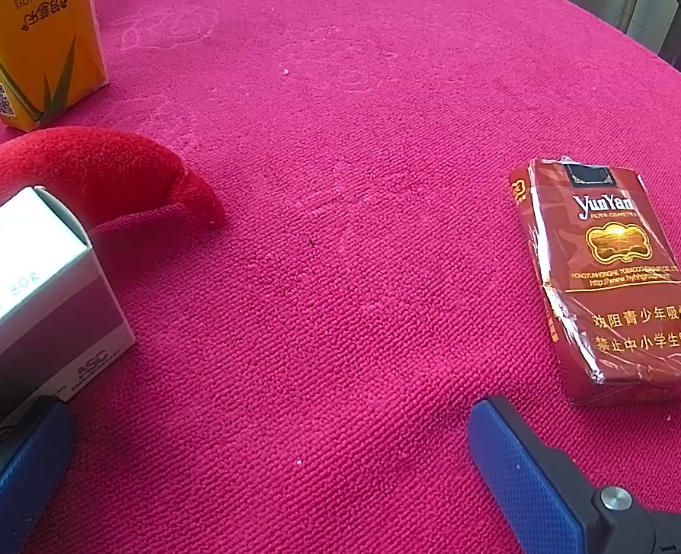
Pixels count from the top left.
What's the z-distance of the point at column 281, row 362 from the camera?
I'd say 0.122 m.
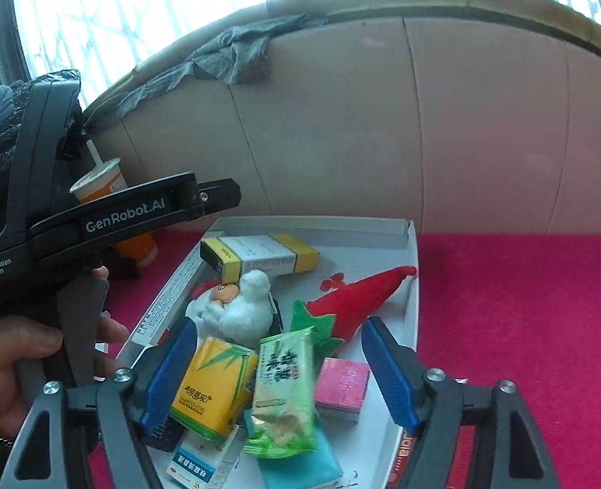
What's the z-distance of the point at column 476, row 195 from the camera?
I'd say 0.273 m.
